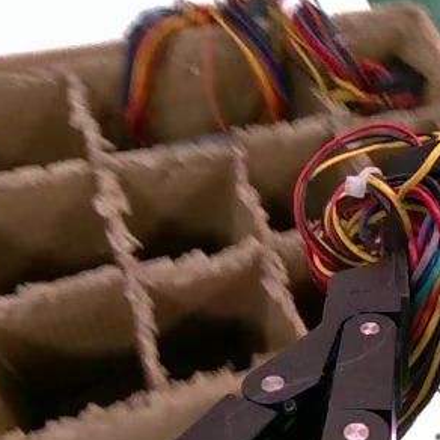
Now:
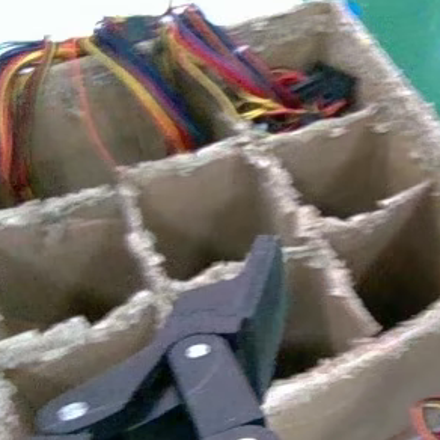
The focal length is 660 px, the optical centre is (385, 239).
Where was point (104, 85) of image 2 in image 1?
[225, 52]
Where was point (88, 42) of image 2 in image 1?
[214, 13]
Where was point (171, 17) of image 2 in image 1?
[287, 2]
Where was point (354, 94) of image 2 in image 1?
[423, 92]
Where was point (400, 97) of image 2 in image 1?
out of view
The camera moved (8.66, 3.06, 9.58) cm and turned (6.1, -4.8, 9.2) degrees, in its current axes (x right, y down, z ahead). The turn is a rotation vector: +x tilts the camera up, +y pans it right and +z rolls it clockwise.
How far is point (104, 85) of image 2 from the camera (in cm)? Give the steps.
In image 1: (225, 52)
Lens distortion: small
Corrected for the turn = (225, 52) rotated by (-6.1, 4.8, -9.2) degrees = (264, 151)
Shift in x = 264 − 104 = 160 px
Pixels from centre = 264 − 385 = -121 px
Depth = (focal length × move right − pixels from centre × move ahead) ÷ shift = (660 × 8.66 − (-121) × 9.58) ÷ 160 = (5715.6 − (-1159.18)) ÷ 160 = 6874.78 ÷ 160 = 43.0 cm
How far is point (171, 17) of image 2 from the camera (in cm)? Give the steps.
In image 1: (287, 2)
Lens distortion: small
Corrected for the turn = (287, 2) rotated by (-6.1, 4.8, -9.2) degrees = (315, 94)
Shift in x = 315 − 171 = 144 px
Pixels from centre = 315 − 385 = -70 px
Depth = (focal length × move right − pixels from centre × move ahead) ÷ shift = (660 × 8.66 − (-70) × 9.58) ÷ 144 = (5715.6 − (-670.6)) ÷ 144 = 6386.2 ÷ 144 = 44.3 cm
